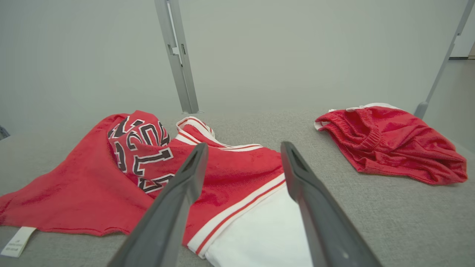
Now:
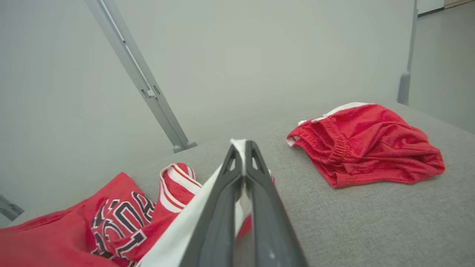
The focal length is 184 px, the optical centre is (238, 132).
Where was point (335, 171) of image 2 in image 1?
[364, 157]
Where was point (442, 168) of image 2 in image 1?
[464, 177]
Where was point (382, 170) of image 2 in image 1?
[407, 168]
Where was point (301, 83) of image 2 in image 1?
[324, 83]
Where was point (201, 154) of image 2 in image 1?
[221, 118]
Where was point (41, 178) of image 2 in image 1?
[37, 107]
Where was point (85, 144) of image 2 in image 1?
[94, 84]
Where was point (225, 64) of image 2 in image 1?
[258, 42]
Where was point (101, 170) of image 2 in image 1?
[102, 115]
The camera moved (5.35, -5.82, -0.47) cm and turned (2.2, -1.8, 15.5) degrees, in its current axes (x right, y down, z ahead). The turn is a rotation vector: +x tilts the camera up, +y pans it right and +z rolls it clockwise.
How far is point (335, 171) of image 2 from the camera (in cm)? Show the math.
Same point in image 1: (364, 157)
Lens distortion: small
With the camera's turn undone = (364, 157) rotated by (-2.2, 1.8, -15.5) degrees = (376, 128)
Shift in y = 128 - 171 = -43 px
Pixels from centre = 128 - 132 = -4 px
Depth = (focal length · move down - pixels from centre · move ahead) / shift = (184 · (-5.82) - (-4) · (-0.47)) / (-43) = (-1070.88 - 1.88) / (-43) = -1072.76 / (-43) = 24.9 cm
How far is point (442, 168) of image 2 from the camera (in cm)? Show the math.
Same point in image 1: (464, 177)
Lens distortion: too large to triangulate
Depth ≈ 21.4 cm
